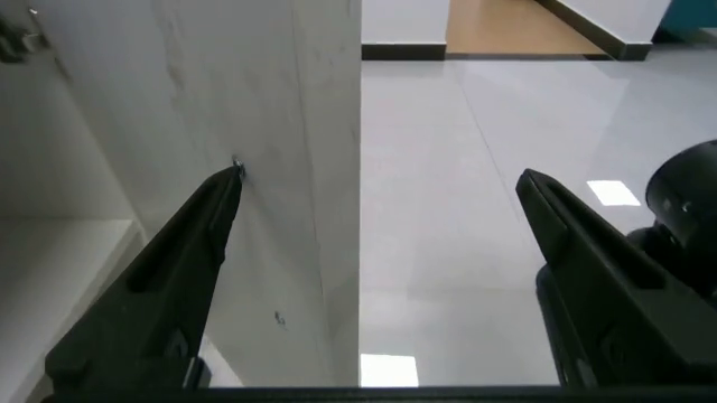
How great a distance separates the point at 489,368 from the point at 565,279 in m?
0.67

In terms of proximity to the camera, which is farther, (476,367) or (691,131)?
(691,131)

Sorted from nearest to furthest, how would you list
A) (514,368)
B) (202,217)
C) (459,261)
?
1. (202,217)
2. (514,368)
3. (459,261)

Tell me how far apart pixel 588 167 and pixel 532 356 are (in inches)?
29.37

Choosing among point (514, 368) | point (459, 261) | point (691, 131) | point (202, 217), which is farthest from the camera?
point (691, 131)

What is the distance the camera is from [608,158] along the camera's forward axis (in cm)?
120.6

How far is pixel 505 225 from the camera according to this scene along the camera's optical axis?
0.96m

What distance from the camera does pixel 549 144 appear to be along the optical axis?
124.4cm

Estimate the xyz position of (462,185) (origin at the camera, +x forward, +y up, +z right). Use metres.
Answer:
(1.073, 0.060, 0.304)

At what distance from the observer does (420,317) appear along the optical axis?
757 millimetres

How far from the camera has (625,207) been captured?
101.9 centimetres

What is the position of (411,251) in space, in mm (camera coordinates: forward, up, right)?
(879, -110, 128)

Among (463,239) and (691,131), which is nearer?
(463,239)

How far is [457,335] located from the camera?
0.73 m

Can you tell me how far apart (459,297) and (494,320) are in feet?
0.27

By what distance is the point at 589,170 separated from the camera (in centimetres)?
115.7

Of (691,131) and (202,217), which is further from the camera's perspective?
(691,131)

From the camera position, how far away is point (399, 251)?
0.88 meters

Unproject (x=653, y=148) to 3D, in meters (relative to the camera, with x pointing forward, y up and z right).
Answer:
(1.259, 0.199, 1.023)

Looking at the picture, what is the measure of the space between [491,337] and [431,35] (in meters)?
1.44

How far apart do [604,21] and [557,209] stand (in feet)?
8.38

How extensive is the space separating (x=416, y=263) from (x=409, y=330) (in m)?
0.17

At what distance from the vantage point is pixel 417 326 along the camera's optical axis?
0.74 meters
